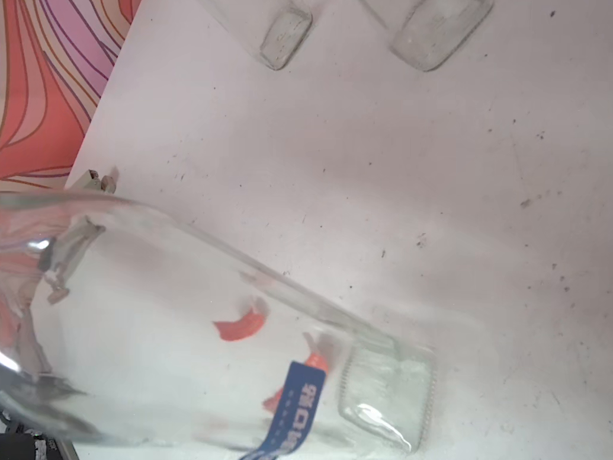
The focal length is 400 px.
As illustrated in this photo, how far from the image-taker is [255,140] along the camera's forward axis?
0.37m

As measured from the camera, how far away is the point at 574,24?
0.820ft

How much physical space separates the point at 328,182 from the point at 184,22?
13.96 inches

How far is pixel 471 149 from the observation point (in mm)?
257

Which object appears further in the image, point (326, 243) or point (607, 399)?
point (326, 243)

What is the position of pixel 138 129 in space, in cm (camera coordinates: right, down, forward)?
(-22.5, -12.3, 51.1)

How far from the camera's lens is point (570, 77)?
241 millimetres

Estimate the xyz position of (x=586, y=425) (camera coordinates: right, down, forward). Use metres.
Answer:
(0.119, 0.080, 0.187)

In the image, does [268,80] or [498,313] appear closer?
[498,313]

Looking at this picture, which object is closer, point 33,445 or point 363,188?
point 363,188

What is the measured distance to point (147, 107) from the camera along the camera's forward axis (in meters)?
0.52

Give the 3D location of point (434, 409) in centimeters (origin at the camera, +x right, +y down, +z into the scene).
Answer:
(6.6, 9.0, 21.8)

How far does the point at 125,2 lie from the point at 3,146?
0.961ft

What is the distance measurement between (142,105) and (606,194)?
499mm

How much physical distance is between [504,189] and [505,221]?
0.057 feet

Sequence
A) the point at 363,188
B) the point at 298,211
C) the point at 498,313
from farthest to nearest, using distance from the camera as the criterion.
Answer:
the point at 298,211, the point at 363,188, the point at 498,313

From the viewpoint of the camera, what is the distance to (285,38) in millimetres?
379

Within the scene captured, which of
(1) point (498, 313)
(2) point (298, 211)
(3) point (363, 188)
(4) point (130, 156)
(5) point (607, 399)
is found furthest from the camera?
(4) point (130, 156)

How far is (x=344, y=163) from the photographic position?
304 millimetres

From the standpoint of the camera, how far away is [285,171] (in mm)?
336

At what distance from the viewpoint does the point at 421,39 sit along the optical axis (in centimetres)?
30.2

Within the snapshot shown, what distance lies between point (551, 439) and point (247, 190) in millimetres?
260

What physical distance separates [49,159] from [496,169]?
0.65 m
